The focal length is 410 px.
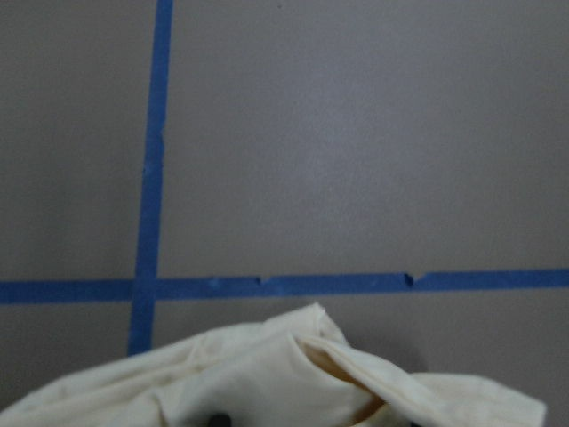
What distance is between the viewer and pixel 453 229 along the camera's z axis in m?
0.222

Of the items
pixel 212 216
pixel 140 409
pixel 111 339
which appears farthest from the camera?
pixel 212 216

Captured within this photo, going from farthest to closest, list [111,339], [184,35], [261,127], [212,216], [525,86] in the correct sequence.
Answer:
[525,86]
[184,35]
[261,127]
[212,216]
[111,339]

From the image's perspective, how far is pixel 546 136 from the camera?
0.257 m

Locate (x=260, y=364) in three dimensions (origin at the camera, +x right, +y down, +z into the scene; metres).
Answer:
(-0.009, 0.057, 0.155)

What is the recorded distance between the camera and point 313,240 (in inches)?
8.21

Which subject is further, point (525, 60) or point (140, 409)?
point (525, 60)

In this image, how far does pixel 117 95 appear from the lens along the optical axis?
0.750 ft

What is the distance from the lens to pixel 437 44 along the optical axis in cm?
27.8

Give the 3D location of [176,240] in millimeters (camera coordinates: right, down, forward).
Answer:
(-53, 14, 199)

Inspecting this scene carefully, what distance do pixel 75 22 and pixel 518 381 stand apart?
1.016 ft

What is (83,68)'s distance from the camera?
0.233 m

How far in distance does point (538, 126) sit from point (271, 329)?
0.699 feet

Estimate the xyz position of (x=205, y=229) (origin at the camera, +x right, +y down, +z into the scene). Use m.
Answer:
(-0.039, 0.008, 0.203)

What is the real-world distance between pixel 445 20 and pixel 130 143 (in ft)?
0.756

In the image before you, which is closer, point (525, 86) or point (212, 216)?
point (212, 216)

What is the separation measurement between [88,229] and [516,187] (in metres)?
0.233

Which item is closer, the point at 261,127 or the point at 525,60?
the point at 261,127

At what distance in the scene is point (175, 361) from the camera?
0.554ft

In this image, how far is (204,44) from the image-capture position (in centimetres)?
25.1

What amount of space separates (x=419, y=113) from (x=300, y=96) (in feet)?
0.240

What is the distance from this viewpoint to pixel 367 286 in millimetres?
202

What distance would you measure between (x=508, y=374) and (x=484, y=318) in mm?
27
